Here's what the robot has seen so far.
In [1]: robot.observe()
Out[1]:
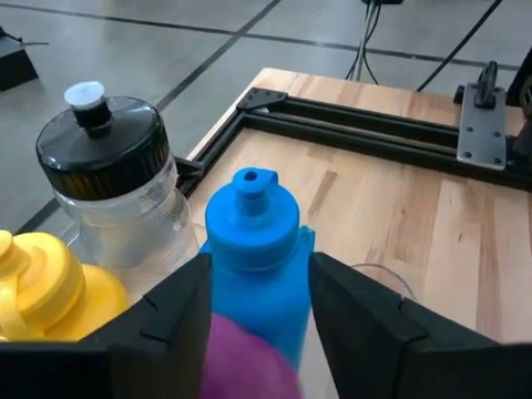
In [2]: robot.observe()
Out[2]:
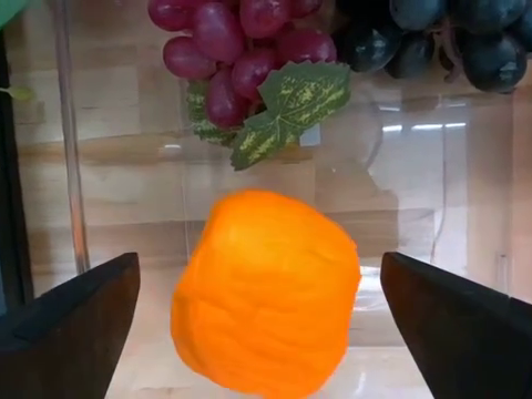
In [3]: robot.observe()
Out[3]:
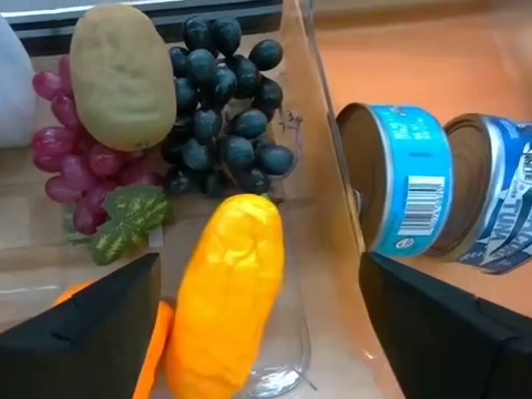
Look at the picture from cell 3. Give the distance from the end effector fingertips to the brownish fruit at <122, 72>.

The gap is 11.0 centimeters.

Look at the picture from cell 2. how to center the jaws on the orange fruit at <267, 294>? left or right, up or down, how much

0.1 centimeters right and 0.6 centimeters down in the end effector's frame.

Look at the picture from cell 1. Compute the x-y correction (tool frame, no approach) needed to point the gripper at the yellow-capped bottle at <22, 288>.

I'd say 9.8 centimeters left and 3.0 centimeters down.

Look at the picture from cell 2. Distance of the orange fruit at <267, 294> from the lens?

The orange fruit at <267, 294> sits about 10.6 centimeters away.

